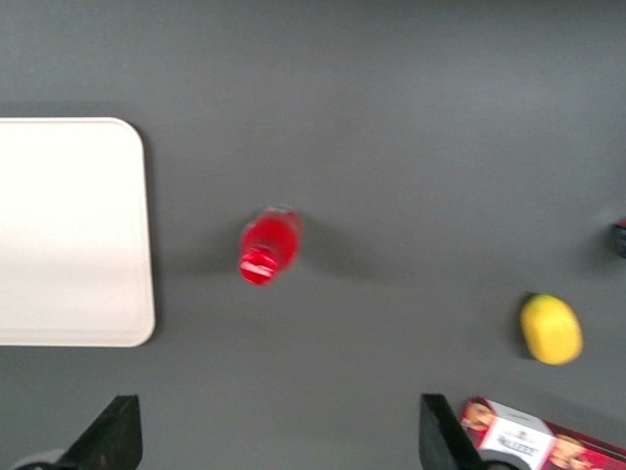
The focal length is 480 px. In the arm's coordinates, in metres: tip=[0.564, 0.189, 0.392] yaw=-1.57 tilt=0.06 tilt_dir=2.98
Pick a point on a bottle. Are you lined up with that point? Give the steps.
Bottle: at (270, 238)
Where the gripper would land: (300, 227)
Gap right in the picture: about -0.023 m
Gap up in the picture: about 0.008 m, ignoring height (the point only appears below the landing spot because of the viewpoint)
Picture right, in the arm's axes = (cos(yaw), sin(yaw)) = (cos(-1.57), sin(-1.57)) = (0.001, -1.000)
Picture up, in the arm's axes = (-sin(yaw), cos(yaw)) = (1.000, 0.001)
Move = gap right * picture right + gap up * picture up = -0.023 * (0.001, -1.000) + 0.008 * (1.000, 0.001) = (0.008, 0.023) m
Goal = tip + move = (0.564, 0.189) + (0.008, 0.023) = (0.572, 0.212) m
Length of the move = sqrt(0.008^2 + 0.023^2) = 0.024 m
Lined up (within 0.02 m)? 0.024 >= 0.02, so no
